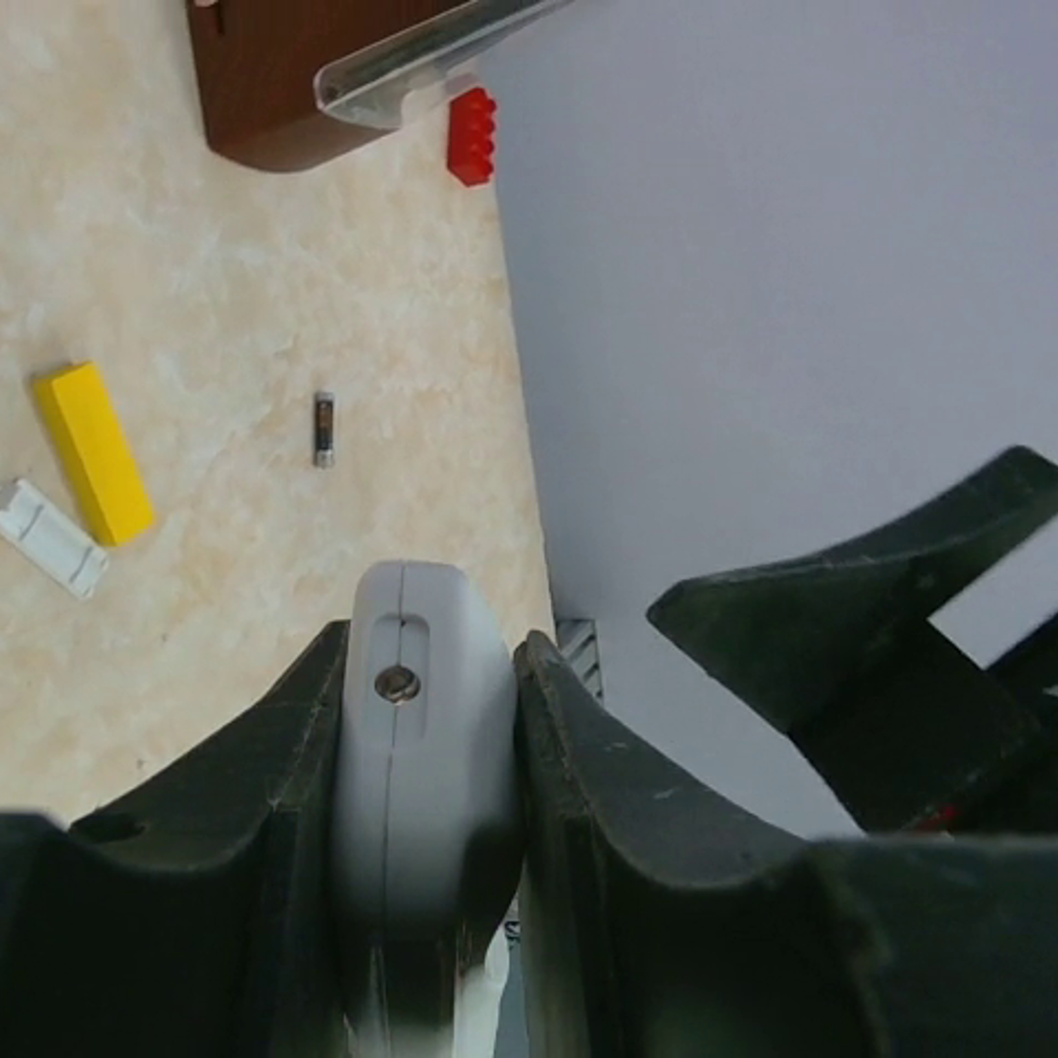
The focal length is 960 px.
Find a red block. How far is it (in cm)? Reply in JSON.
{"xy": [472, 111], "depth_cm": 68.1}
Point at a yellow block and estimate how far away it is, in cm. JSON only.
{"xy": [69, 391], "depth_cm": 38.8}
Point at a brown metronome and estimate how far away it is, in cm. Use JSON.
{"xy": [309, 65], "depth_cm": 44.2}
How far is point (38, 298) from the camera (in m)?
0.390
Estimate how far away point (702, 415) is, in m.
0.780
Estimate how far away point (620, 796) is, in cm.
8.2
